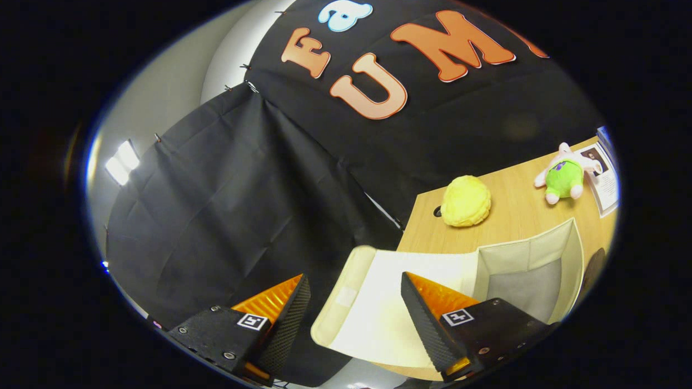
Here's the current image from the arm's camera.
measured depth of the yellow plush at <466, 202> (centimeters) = 42.9
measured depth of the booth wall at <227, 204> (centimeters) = 74.5
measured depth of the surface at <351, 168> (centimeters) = 109.4
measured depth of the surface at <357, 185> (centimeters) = 107.4
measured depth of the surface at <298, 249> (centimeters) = 86.3
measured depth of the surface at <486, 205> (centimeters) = 39.3
